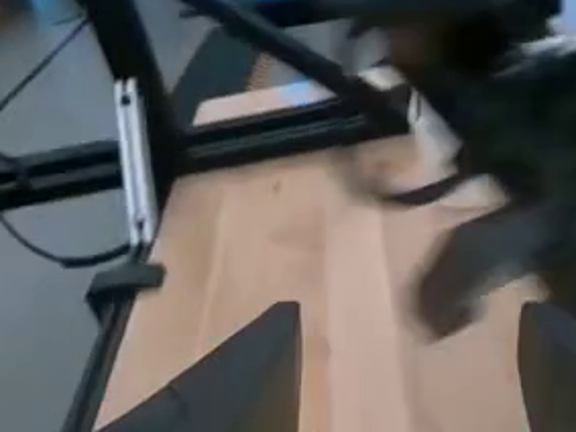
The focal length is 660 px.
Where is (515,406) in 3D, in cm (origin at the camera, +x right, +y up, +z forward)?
(12.6, -10.4, 35.2)

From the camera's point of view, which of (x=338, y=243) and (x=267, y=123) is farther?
(x=267, y=123)

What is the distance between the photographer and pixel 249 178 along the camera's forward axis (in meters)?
0.636

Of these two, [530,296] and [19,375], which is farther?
[19,375]

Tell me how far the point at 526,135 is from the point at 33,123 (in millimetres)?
3301

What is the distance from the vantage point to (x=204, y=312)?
48.6 cm

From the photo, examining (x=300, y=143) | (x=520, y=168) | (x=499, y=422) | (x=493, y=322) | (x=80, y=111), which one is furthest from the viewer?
(x=80, y=111)

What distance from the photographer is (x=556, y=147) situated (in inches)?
9.44

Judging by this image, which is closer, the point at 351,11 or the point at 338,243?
the point at 351,11

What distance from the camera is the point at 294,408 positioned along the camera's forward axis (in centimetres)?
9.6

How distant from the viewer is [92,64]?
3813 mm

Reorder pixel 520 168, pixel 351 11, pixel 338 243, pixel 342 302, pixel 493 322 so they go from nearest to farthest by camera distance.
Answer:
1. pixel 351 11
2. pixel 520 168
3. pixel 493 322
4. pixel 342 302
5. pixel 338 243

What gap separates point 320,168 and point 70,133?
2657mm

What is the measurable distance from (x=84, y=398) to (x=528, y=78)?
13.39 inches

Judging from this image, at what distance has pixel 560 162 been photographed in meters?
0.237

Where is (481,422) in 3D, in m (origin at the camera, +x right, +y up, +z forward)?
(0.105, -0.112, 0.349)

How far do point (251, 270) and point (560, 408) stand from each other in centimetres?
43.5

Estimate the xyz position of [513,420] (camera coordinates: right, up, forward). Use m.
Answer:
(0.122, -0.110, 0.345)

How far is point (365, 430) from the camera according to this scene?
365 mm

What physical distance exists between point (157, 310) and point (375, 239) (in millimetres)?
172

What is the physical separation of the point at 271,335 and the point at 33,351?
193.5cm

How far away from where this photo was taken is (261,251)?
53.3cm

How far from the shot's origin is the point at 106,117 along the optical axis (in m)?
3.128
